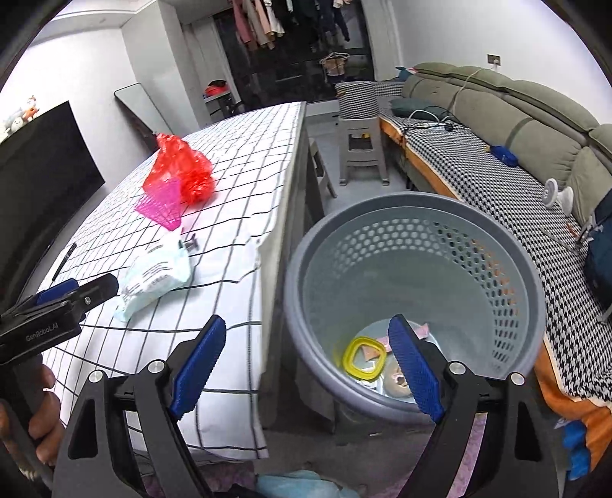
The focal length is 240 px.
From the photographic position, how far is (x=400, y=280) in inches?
14.08

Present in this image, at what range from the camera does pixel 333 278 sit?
300 mm

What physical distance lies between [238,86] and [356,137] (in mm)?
2725

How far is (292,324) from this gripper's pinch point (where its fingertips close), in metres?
0.054

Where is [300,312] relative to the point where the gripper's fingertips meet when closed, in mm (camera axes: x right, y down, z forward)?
(-6, 5, 57)

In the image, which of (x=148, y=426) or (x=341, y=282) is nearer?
(x=148, y=426)

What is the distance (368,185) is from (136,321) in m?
1.657

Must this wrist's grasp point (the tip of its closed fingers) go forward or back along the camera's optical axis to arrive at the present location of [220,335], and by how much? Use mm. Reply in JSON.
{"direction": "back", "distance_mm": 23}

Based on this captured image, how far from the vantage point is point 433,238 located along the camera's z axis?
0.965ft

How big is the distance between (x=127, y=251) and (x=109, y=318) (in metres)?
0.133

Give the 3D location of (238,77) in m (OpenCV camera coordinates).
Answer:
(-1.057, -2.848, 2.703)

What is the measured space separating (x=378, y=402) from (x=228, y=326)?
0.383ft

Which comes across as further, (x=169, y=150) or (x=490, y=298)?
(x=169, y=150)

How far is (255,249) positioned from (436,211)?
22.9 cm

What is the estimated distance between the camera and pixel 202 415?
4.63 inches

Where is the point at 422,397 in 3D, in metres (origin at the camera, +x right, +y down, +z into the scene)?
(0.043, 0.050, 0.069)

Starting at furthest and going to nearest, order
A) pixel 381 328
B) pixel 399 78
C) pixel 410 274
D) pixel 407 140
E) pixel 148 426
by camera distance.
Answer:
pixel 399 78 → pixel 407 140 → pixel 381 328 → pixel 410 274 → pixel 148 426

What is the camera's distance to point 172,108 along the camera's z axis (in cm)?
173.9

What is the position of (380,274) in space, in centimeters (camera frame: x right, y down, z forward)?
(11.1, 1.9, 34.8)

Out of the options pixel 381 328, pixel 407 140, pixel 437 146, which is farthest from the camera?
pixel 407 140

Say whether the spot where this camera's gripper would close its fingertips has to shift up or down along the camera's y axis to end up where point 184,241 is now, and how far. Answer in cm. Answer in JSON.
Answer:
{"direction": "up", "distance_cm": 6.1}

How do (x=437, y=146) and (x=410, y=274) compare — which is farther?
(x=437, y=146)

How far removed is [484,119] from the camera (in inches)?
36.62

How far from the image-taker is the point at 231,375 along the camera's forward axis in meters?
0.135

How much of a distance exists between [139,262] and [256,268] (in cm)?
12.5

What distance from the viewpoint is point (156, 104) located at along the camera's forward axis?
1639 millimetres

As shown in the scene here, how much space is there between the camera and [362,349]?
0.395m
